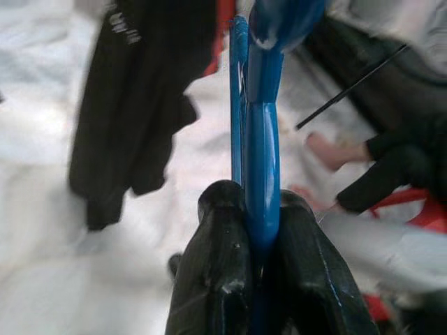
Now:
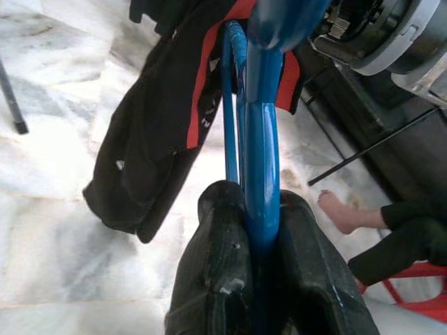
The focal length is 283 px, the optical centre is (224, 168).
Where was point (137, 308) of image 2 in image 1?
[140, 256]
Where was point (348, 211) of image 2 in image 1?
[334, 150]
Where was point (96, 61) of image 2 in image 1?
[60, 18]
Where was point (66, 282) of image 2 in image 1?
[69, 240]
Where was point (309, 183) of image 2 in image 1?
[297, 127]
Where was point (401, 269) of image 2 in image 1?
[385, 196]
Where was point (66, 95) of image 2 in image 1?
[37, 59]
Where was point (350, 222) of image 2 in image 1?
[337, 160]
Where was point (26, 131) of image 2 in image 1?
[3, 99]
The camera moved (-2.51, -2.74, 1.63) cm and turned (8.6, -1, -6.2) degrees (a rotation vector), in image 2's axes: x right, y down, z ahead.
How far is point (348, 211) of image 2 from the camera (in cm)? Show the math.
Same point in image 1: (334, 150)
Lens distortion: small
Corrected for the turn = (334, 150) rotated by (-8.6, 1, 6.2) degrees = (339, 205)
Shift in x = 339 - 348 = -9 px, too small to triangulate
Depth by eye ≈ 107.3 cm
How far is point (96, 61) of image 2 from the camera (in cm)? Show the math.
Same point in image 1: (60, 18)
Lens distortion: small
Corrected for the turn = (60, 18) rotated by (-8.6, 1, 6.2) degrees = (91, 55)
Shift in y = 55 - 61 = -6 px, too small to triangulate
Depth by eye ≈ 99.8 cm
